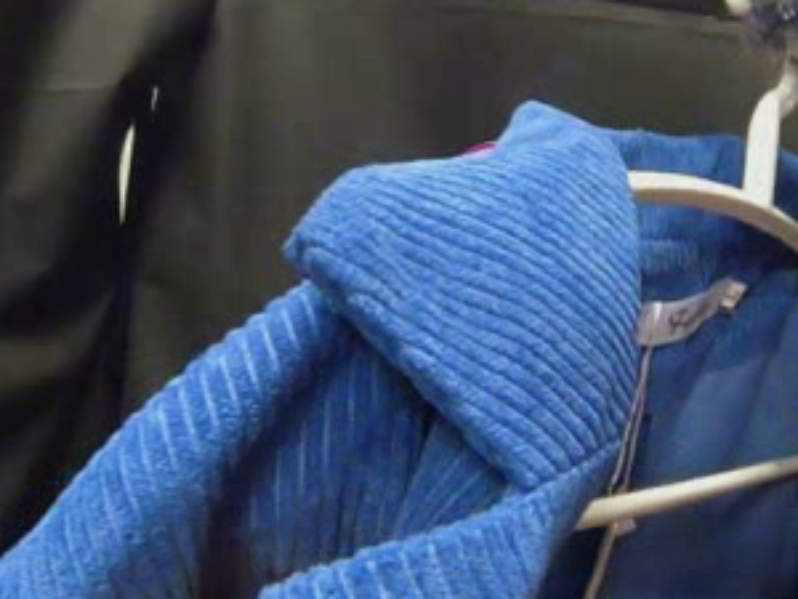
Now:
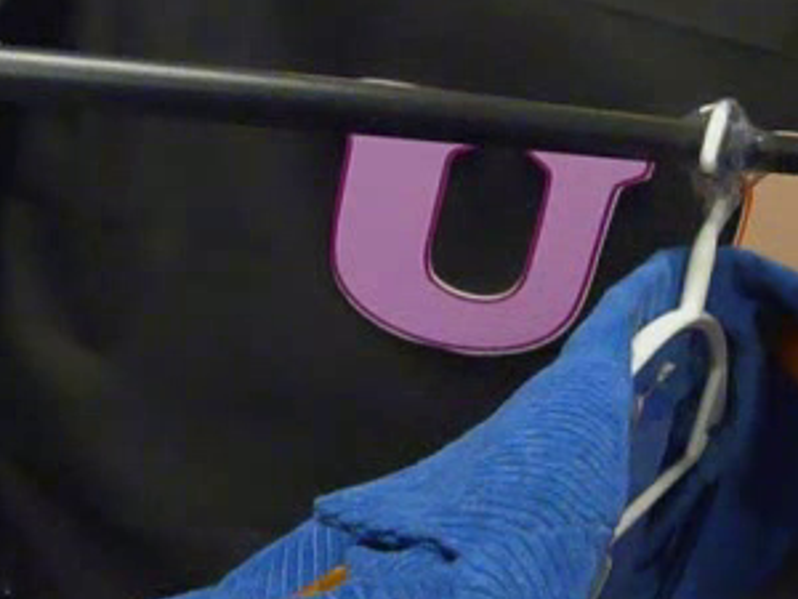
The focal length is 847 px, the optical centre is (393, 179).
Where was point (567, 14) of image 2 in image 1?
[703, 48]
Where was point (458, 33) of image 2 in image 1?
[590, 78]
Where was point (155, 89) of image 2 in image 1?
out of view
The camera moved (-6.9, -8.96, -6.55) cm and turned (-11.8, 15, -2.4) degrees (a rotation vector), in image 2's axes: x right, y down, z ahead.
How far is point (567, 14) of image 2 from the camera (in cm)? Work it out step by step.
In image 1: (703, 48)
Lens distortion: too large to triangulate
Depth by eye ≈ 75.3 cm
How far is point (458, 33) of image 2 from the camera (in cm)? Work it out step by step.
In image 1: (590, 78)
Lens distortion: too large to triangulate
Depth by eye ≈ 76.3 cm
